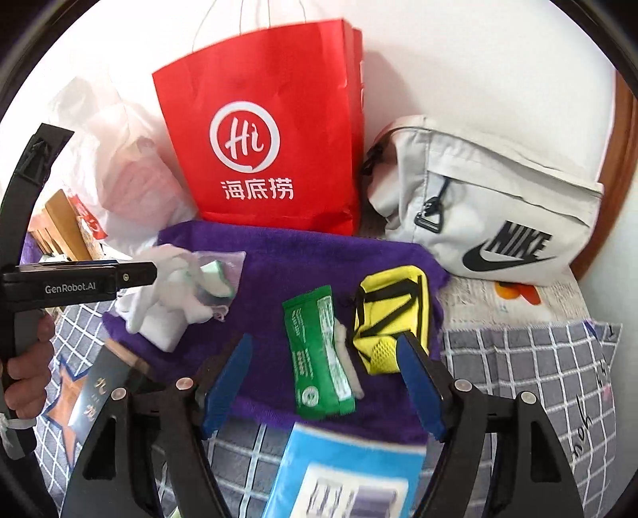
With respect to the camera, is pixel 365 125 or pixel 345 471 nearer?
pixel 345 471

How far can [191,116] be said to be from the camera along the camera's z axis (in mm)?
207

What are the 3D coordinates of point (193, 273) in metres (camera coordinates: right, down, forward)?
(-0.127, 0.003, 0.215)

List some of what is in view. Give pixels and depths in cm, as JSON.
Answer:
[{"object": "yellow pouch", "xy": [393, 318], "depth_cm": 21.4}, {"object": "white wad", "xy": [349, 358], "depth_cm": 20.8}, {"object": "purple towel", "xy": [302, 263], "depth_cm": 29.7}, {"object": "mint cuff", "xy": [215, 279], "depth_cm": 25.4}, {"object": "blue box", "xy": [346, 475], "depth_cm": 10.8}, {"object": "red paper bag", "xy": [270, 132], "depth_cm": 21.4}]

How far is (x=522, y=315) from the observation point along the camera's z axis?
0.754 feet

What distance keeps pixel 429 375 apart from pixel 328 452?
0.300 ft

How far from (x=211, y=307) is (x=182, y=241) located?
0.430 ft

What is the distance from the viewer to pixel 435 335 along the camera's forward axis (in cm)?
19.6

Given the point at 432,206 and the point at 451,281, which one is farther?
the point at 451,281

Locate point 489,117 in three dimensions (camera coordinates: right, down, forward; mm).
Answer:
(236, -220, 239)

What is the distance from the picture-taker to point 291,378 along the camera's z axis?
208 millimetres

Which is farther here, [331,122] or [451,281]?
[451,281]

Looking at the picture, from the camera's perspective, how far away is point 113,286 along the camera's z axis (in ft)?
0.399

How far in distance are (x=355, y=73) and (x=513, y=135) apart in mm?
261

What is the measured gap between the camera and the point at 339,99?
182mm

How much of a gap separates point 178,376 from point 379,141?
0.332 metres

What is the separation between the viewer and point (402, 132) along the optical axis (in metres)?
0.215

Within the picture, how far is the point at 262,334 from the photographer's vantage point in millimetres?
239
